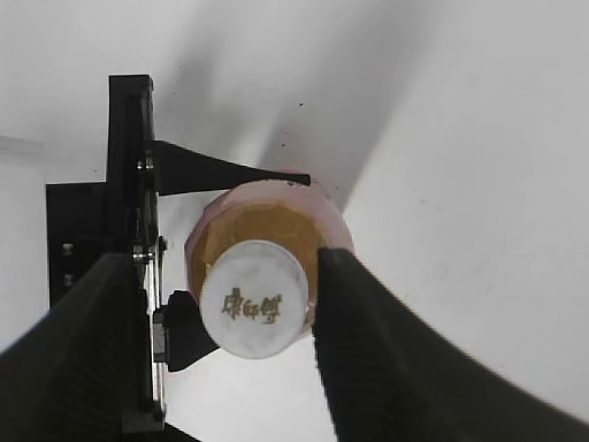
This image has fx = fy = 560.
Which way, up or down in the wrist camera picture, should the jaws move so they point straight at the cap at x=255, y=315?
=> Down.
